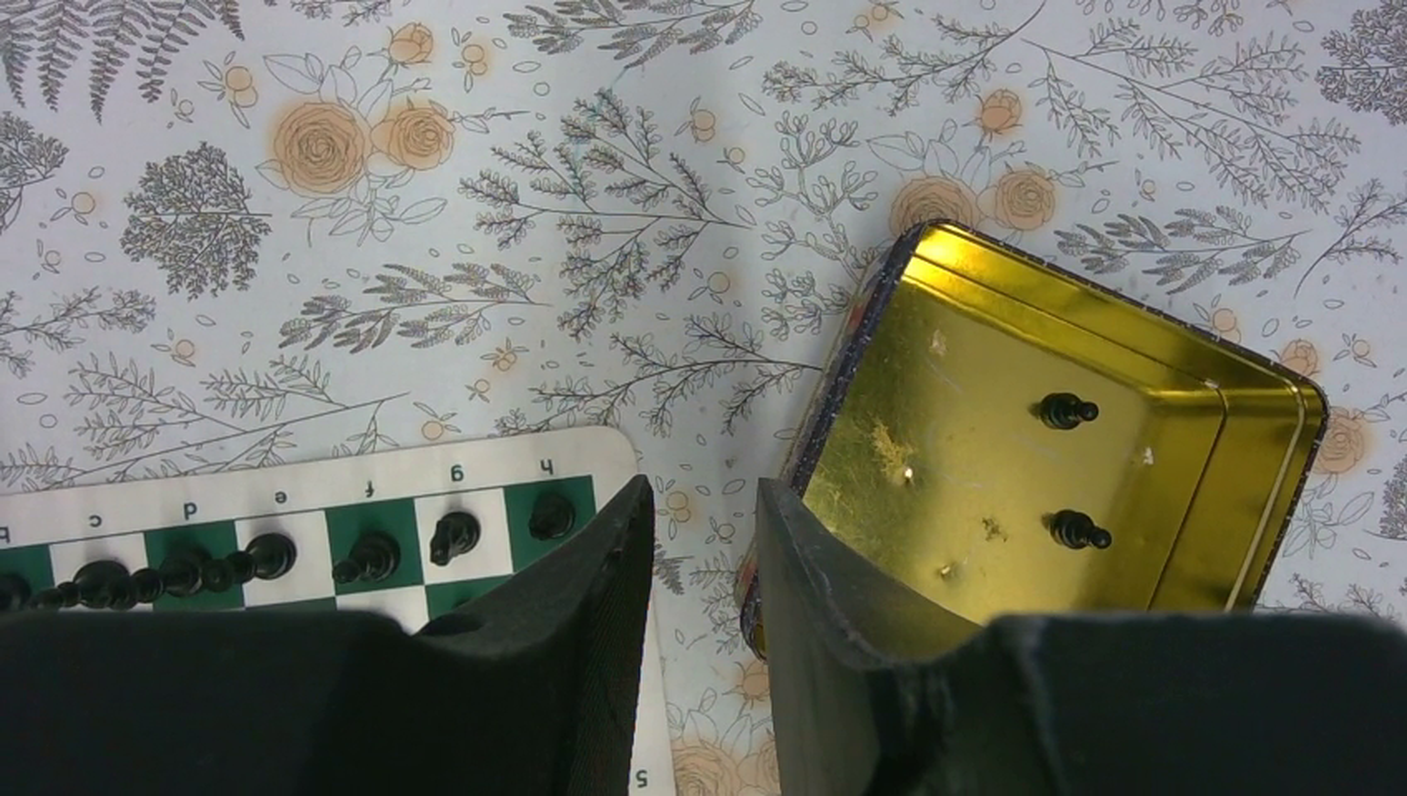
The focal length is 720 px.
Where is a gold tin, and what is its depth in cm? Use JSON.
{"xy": [939, 471], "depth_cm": 30.4}
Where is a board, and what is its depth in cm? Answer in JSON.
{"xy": [314, 501], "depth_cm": 29.5}
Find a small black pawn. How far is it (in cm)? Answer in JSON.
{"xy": [457, 529], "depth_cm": 28.4}
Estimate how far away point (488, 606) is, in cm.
8.2
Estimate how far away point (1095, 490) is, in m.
0.308
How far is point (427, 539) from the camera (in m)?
0.298
